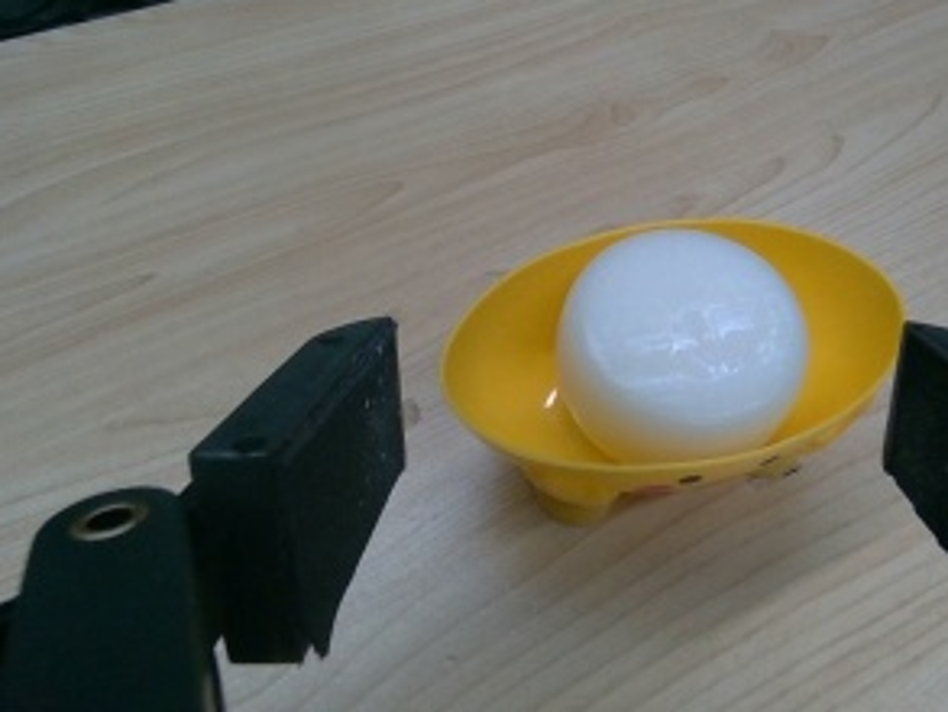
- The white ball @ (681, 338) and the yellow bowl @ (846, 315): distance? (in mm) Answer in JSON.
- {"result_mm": 61}
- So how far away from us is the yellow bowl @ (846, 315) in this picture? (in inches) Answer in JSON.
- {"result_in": 8.1}
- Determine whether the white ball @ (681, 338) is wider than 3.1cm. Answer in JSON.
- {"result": true}
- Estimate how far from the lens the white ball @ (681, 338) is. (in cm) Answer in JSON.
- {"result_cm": 17.4}
